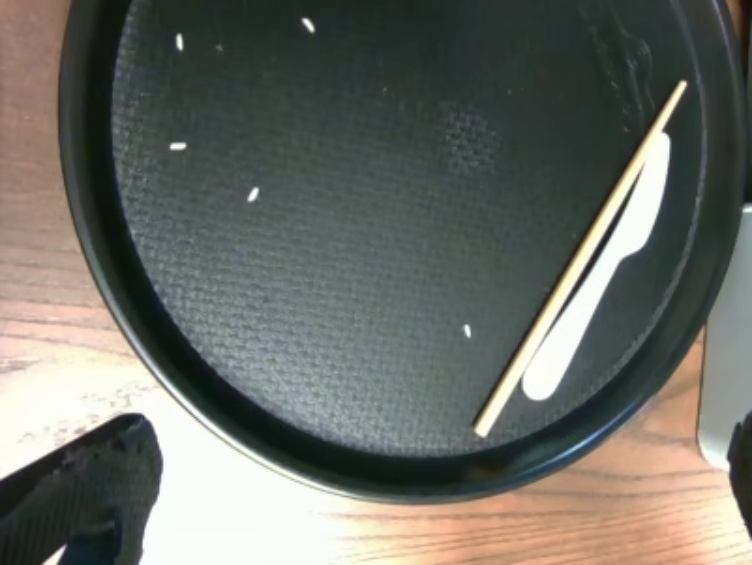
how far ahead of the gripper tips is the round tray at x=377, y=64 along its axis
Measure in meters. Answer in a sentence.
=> Along the gripper's pointing direction, the round tray at x=377, y=64 lies ahead of the fingertips by 0.228 meters.
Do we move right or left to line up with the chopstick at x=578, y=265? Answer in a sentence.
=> Relative to the end effector, the chopstick at x=578, y=265 falls on the right.
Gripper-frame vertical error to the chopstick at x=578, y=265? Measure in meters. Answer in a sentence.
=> In the gripper's own frame, the vertical correction needed to align with the chopstick at x=578, y=265 is 0.097 meters down.
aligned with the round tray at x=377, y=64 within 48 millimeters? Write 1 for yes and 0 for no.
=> 1
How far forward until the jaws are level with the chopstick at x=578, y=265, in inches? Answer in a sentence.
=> The approach depth from the fingertips to the chopstick at x=578, y=265 is about 9.0 inches.
